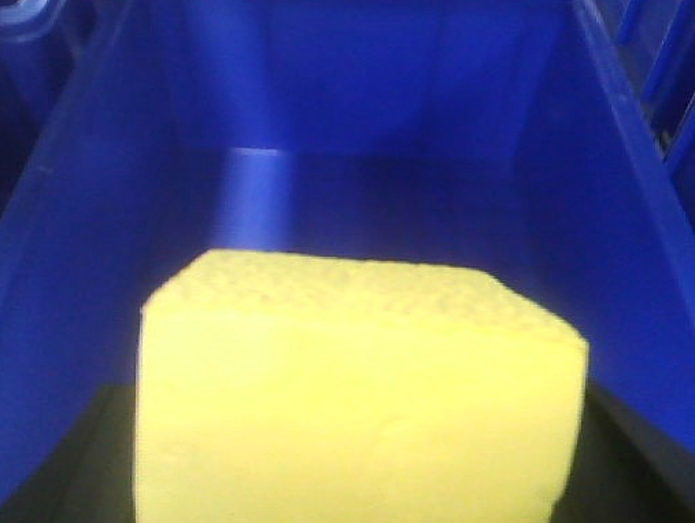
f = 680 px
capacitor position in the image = No capacitor visible
the surface at [102, 426] distance from viewpoint (m) = 0.096
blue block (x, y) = Blue block not found
the surface at [100, 111] distance to camera (m) = 0.426
